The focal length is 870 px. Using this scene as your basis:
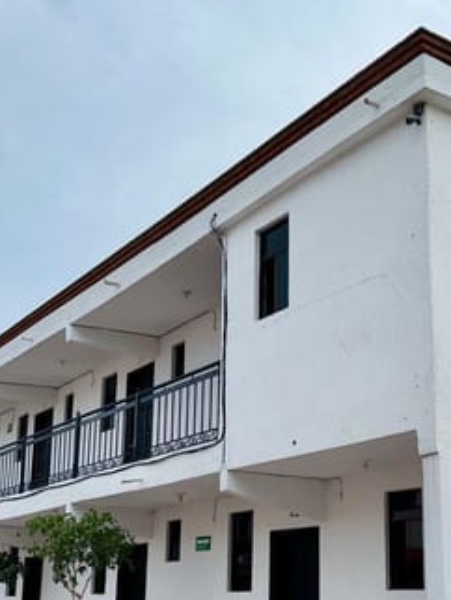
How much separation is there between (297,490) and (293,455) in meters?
1.65

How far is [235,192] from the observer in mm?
10372

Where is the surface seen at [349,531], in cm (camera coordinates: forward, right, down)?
(999, 146, 274)

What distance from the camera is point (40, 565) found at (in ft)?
61.5

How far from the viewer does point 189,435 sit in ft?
38.7

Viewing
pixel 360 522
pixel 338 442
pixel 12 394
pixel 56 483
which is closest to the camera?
pixel 338 442

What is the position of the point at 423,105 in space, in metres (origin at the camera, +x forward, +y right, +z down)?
(7.92, 1.77, -1.71)

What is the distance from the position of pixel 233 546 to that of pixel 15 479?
26.7 feet

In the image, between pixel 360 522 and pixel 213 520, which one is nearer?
pixel 360 522

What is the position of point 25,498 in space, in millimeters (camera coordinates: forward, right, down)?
(15652, -3591, 3571)

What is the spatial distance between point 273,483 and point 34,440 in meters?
7.44

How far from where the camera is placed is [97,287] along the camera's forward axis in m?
13.6

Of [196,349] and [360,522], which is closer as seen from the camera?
[360,522]

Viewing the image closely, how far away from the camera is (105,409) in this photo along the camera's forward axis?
13.6 meters

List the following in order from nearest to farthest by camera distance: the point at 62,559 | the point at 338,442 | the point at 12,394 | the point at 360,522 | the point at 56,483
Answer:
the point at 338,442, the point at 360,522, the point at 62,559, the point at 56,483, the point at 12,394

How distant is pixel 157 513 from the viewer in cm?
1426

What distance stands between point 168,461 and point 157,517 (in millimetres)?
3602

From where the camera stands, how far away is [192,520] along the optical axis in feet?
43.5

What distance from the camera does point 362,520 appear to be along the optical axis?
9.82 m

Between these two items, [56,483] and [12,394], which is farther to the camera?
[12,394]

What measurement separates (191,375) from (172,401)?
1.37 m

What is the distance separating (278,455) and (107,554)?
4.36m

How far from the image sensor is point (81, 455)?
16366mm
